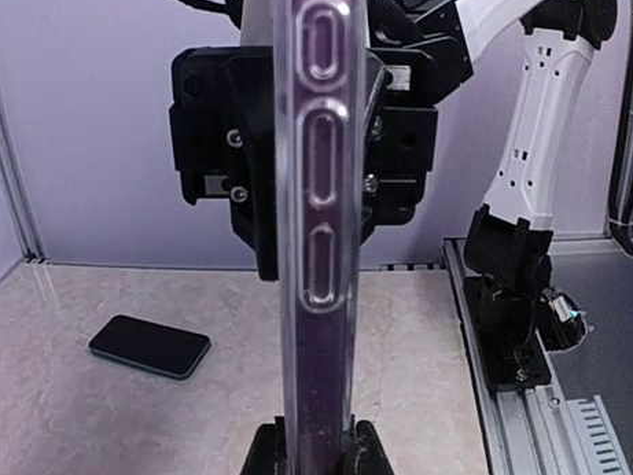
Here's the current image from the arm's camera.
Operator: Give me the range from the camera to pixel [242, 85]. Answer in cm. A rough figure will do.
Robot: 15 centimeters
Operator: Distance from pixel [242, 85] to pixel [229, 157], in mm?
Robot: 35 millimeters
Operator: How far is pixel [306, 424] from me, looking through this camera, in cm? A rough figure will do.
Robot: 8 centimeters
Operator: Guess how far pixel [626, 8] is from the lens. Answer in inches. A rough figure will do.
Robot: 21 inches
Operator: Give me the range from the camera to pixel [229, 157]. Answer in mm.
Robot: 175 millimeters
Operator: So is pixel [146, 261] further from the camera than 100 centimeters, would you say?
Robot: no
